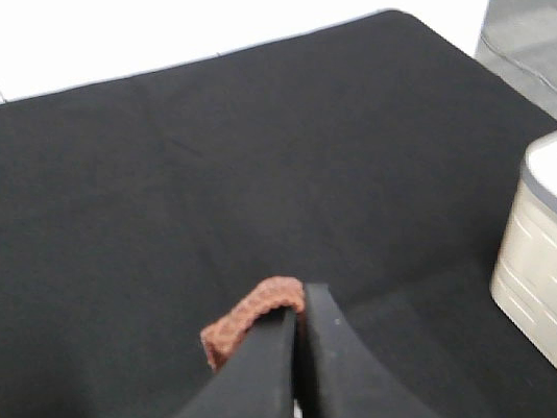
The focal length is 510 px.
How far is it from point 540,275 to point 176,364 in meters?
0.400

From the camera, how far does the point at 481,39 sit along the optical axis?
2335 mm

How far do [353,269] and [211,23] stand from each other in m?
0.611

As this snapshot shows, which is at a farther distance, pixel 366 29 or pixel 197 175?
pixel 366 29

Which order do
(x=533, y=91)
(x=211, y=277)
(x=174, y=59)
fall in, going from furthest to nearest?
(x=533, y=91) > (x=174, y=59) > (x=211, y=277)

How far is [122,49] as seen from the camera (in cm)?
97.1

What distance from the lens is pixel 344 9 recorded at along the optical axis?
3.717ft

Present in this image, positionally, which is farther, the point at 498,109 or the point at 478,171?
the point at 498,109

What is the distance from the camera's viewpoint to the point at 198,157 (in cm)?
81.6

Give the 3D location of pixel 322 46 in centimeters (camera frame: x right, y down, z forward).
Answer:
(9.0, -33.2, 103.5)

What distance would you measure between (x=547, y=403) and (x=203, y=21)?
85.0cm

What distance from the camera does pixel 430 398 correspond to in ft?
1.796

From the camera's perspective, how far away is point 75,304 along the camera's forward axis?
641 millimetres

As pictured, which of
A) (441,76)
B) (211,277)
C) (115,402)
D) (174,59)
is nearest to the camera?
(115,402)

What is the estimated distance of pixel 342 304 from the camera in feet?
2.058

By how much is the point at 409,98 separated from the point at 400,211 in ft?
0.909

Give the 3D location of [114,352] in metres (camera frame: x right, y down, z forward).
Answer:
(-0.184, 0.161, 0.597)

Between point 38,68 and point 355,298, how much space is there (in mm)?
700

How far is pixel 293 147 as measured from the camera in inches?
32.53

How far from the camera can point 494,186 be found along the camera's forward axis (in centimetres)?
75.4

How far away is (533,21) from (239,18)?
1.985 meters

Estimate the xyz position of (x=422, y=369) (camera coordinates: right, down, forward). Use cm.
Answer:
(15.8, 17.5, 56.9)

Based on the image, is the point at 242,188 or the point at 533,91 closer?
the point at 242,188
